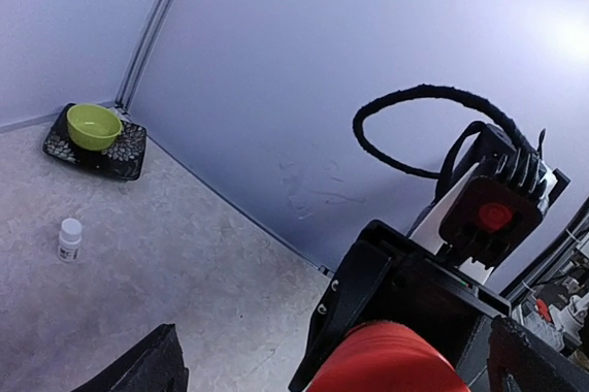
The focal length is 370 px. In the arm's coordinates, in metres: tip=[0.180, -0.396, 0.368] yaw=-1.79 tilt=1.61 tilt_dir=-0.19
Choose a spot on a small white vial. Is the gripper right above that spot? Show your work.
Small white vial: at (72, 227)
Going straight down, the gripper lands at: (336, 345)
Gap right in the picture ≈ -0.214 m
Gap up in the picture ≈ 0.258 m
Picture right, in the arm's axes = (cos(yaw), sin(yaw)) = (cos(-1.79), sin(-1.79)) = (-0.217, -0.976)
Picture up, in the arm's axes = (-sin(yaw), cos(yaw)) = (0.976, -0.217)
Move = gap right × picture right + gap up × picture up = -0.214 × (-0.217, -0.976) + 0.258 × (0.976, -0.217) = (0.298, 0.153) m
Target = tip + move = (0.180, -0.396) + (0.298, 0.153) = (0.478, -0.243) m
Length of the move = √(0.298² + 0.153²) = 0.335 m
Lined up (within 0.02 m)? 0.335 ≥ 0.02, so no
